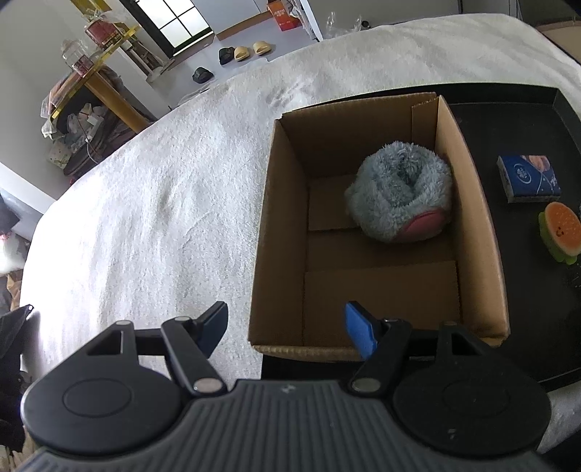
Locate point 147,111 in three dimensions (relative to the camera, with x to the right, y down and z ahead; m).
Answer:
(-0.810, -0.755, 1.278)

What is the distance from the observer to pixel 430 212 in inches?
6.56

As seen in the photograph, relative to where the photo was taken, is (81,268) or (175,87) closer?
(81,268)

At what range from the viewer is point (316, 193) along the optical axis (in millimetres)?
264

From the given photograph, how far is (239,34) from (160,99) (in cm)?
95.7

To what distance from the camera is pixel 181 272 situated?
31.5 centimetres

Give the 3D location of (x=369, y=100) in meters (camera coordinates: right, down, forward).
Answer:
(0.064, -0.111, 0.185)

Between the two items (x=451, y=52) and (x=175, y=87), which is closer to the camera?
(x=451, y=52)

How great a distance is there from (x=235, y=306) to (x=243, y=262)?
0.047 meters

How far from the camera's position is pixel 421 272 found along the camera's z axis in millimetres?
198

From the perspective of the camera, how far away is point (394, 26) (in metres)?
0.377

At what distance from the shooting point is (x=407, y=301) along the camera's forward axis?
194 millimetres

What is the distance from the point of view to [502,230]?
186 millimetres

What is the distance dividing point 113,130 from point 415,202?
4.415 ft

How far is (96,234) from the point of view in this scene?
468 mm

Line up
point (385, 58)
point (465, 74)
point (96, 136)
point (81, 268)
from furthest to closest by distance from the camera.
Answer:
point (96, 136) → point (81, 268) → point (385, 58) → point (465, 74)

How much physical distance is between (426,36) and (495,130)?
0.277m

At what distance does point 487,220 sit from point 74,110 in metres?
1.586

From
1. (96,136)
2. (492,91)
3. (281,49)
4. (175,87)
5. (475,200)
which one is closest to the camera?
(475,200)

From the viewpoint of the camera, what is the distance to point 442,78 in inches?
11.35

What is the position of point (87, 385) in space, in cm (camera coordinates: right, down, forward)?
(-5.2, 3.7, 4.8)

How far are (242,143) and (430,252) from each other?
0.982ft

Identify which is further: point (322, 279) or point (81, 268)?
point (81, 268)
